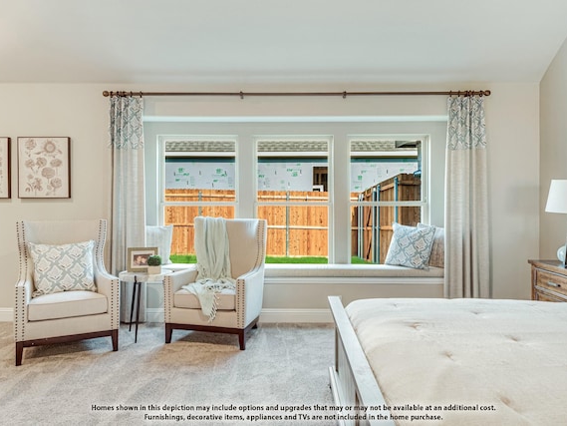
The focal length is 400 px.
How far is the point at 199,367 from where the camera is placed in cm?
278

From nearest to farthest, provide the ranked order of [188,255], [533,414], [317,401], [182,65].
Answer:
[533,414], [317,401], [182,65], [188,255]

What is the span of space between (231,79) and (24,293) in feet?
8.17

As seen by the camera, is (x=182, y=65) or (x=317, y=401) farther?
(x=182, y=65)

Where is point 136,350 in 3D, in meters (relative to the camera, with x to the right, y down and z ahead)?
(-1.16, 1.08, 3.14)

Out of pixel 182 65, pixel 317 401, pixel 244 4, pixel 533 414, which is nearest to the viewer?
pixel 533 414

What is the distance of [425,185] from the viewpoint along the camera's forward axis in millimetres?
4203

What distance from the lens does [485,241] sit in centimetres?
364

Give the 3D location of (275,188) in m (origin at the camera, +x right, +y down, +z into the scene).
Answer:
(-0.09, -0.27, 4.30)

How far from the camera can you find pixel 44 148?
3915 millimetres

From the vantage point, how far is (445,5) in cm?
308

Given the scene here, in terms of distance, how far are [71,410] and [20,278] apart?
1.37 meters

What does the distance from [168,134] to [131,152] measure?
53 centimetres

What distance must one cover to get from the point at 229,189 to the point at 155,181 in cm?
78

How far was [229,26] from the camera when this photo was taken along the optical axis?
10.8ft

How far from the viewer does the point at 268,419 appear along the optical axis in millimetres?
2136

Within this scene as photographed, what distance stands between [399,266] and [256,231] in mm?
1453

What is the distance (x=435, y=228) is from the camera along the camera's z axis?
12.8 ft

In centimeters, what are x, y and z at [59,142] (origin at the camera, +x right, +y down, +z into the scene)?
(-218, -69, 391)

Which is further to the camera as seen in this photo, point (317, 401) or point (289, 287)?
point (289, 287)

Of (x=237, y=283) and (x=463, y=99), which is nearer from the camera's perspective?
(x=237, y=283)

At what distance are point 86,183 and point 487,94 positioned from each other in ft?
13.0

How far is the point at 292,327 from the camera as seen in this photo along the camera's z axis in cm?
371
